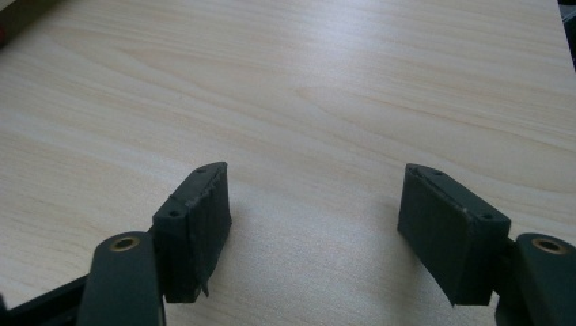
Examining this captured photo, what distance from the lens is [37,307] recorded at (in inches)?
2.16

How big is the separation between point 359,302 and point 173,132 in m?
0.099

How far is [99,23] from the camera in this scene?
16.4cm

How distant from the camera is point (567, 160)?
0.124 metres

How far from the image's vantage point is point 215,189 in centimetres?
8.0

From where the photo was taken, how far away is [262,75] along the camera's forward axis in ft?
0.478

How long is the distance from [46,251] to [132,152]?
0.148 ft

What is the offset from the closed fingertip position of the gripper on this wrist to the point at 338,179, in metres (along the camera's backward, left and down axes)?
(-0.005, -0.012, -0.002)

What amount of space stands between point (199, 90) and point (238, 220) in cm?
6.9

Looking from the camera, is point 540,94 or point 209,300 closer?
point 209,300

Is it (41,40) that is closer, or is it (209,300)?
(209,300)

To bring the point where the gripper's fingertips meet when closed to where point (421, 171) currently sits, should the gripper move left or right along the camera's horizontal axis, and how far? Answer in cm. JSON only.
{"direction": "right", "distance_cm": 3.0}

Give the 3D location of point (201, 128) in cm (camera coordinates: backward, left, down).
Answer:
(-12.9, 3.7, -1.6)

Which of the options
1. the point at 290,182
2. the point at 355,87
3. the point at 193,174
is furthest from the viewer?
the point at 355,87

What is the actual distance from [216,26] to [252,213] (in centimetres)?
11.4

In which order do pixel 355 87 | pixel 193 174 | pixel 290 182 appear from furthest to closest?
pixel 355 87
pixel 290 182
pixel 193 174

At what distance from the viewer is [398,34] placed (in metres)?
0.164

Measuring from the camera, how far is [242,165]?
120 mm

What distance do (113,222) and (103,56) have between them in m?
0.094

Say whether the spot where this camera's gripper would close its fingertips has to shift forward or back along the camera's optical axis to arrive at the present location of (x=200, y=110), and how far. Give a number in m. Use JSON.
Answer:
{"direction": "forward", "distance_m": 0.022}

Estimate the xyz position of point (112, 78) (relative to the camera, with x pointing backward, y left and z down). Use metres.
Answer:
(-0.143, 0.086, -0.042)

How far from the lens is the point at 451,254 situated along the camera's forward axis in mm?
69

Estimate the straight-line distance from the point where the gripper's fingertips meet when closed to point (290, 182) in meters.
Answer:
0.009

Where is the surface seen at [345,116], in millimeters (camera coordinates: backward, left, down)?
(-134, -27, -22)

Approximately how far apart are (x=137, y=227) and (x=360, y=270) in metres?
0.081

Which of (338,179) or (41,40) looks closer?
(338,179)

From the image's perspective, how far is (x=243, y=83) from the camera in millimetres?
143
